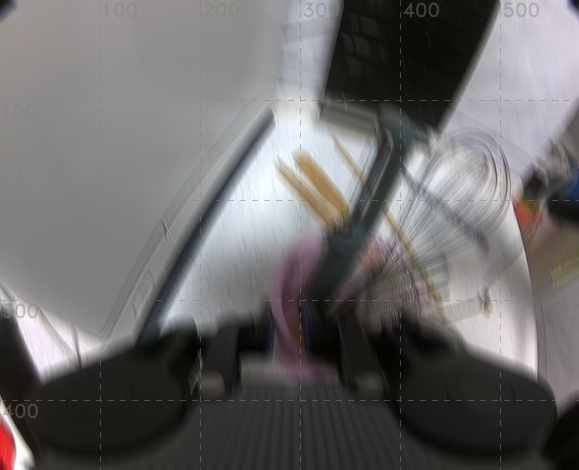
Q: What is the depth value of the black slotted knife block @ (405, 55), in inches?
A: 9.0 in or so.
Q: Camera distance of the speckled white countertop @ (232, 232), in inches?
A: 10.5 in or so.
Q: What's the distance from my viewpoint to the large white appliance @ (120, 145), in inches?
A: That's 4.3 in.
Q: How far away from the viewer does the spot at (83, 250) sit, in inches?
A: Around 4.2 in.
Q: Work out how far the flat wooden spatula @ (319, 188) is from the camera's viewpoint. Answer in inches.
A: Roughly 12.1 in from the viewpoint.
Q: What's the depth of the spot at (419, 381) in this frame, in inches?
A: Around 2.2 in.
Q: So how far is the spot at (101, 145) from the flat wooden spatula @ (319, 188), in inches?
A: approx 9.6 in
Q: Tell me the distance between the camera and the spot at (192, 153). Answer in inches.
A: Maybe 7.6 in.
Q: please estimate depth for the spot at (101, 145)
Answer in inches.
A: Maybe 3.8 in.
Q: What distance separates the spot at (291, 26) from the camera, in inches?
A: 10.8 in, roughly.
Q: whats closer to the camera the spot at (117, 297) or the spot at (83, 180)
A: The spot at (83, 180) is in front.
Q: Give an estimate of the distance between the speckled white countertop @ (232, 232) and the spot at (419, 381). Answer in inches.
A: I get 9.2 in.
